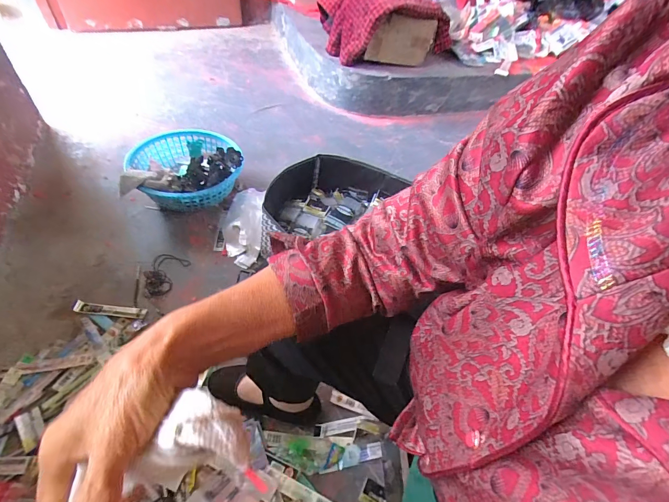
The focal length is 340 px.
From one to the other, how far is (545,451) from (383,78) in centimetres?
152.8

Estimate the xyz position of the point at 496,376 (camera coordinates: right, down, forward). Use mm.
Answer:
(96, 74, 203)

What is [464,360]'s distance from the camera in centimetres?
22.2

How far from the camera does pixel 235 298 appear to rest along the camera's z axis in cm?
26.3

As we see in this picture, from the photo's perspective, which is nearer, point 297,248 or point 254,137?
point 297,248

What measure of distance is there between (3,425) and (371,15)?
1.647 metres

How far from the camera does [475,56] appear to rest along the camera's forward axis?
1720 millimetres

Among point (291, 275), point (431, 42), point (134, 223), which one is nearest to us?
point (291, 275)

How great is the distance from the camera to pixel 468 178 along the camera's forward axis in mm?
225

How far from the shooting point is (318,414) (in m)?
0.684

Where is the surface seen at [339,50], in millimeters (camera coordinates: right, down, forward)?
(22, -873, 1492)

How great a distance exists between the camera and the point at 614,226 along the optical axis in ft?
0.421

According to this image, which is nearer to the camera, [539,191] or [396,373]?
[539,191]

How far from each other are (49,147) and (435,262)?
138.3 cm

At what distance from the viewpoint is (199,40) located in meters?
1.893

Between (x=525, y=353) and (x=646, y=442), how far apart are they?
7.3cm

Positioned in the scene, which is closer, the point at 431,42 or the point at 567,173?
the point at 567,173

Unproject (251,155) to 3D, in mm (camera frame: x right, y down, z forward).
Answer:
(-297, -344, 1227)

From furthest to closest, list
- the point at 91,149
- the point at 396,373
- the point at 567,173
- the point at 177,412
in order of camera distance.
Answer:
the point at 91,149 > the point at 396,373 > the point at 177,412 > the point at 567,173

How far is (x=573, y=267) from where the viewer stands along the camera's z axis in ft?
0.444

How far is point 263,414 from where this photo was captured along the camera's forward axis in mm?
676

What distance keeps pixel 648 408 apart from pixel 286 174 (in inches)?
36.45

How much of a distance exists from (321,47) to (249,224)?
3.267 ft
